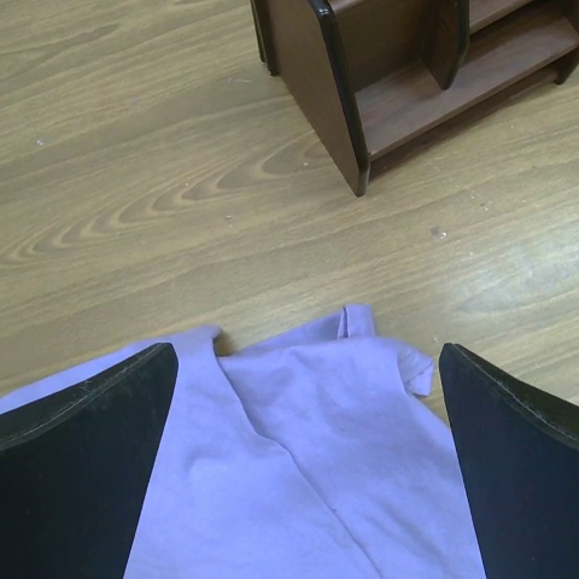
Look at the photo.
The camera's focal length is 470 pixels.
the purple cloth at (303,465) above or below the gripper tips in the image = below
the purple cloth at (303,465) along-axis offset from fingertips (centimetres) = 2.7
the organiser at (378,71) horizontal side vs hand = right
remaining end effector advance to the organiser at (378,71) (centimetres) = 22.4
